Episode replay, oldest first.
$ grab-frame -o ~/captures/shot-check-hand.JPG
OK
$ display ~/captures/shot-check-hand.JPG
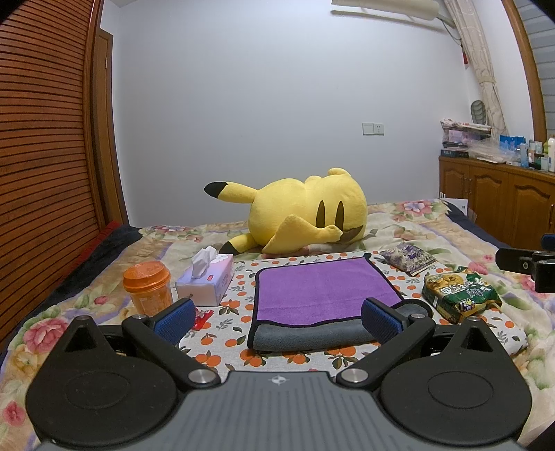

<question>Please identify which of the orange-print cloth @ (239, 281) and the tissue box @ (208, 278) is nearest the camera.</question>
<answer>The tissue box</answer>
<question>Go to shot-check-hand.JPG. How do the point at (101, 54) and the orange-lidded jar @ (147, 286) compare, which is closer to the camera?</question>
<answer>The orange-lidded jar @ (147, 286)</answer>
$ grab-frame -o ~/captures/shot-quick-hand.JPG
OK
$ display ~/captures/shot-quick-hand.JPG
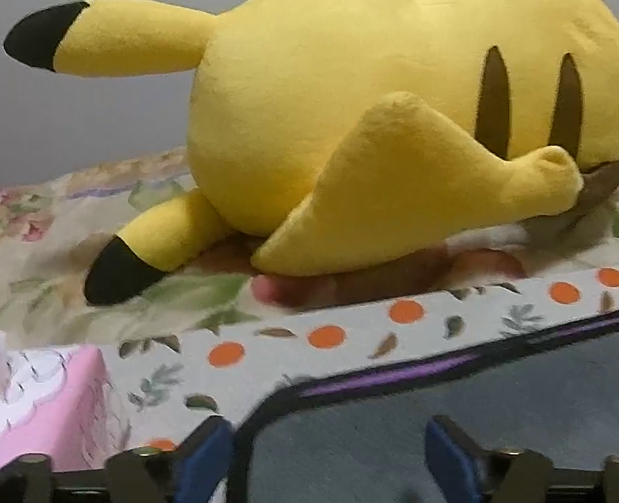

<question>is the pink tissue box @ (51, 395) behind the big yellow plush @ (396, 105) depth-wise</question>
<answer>No</answer>
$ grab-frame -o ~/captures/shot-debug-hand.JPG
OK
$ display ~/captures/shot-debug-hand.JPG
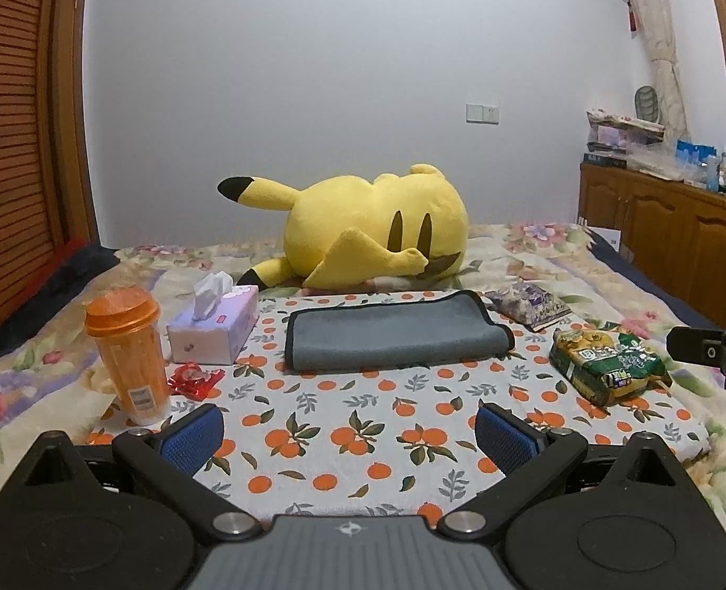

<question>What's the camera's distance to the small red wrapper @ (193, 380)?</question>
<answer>43.1 cm</answer>
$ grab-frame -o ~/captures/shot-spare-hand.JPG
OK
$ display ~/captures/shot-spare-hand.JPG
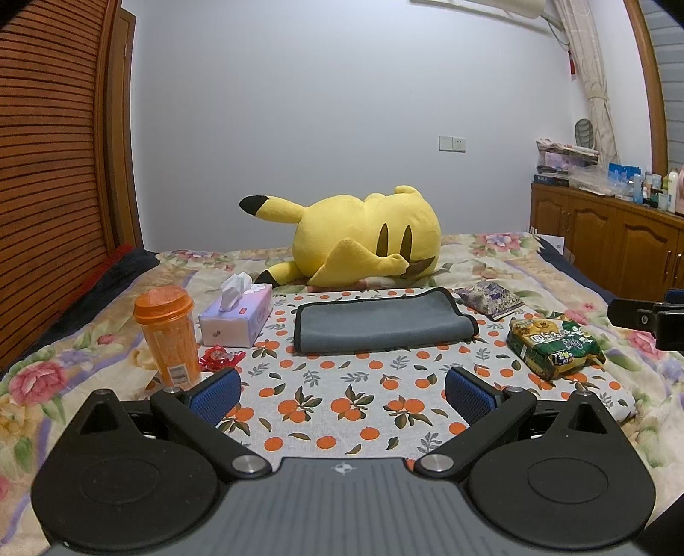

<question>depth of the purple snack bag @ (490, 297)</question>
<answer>59.7 cm</answer>
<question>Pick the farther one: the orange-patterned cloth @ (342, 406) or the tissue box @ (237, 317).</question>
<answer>The tissue box</answer>
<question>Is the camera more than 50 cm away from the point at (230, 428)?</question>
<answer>No</answer>
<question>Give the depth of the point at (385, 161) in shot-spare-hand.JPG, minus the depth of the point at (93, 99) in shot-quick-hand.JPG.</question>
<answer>37.7 cm</answer>
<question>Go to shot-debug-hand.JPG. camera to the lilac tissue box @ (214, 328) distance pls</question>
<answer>47.3 cm</answer>
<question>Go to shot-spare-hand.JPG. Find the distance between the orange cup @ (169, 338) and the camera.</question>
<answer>34.8 cm</answer>
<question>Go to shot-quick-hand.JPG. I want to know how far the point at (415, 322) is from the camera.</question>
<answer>28.5 cm</answer>
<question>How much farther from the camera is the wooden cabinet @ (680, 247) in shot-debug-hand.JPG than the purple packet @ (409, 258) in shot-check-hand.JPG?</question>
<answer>56.9 cm</answer>
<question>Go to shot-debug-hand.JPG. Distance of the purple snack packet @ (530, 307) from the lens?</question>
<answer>59.1 cm</answer>
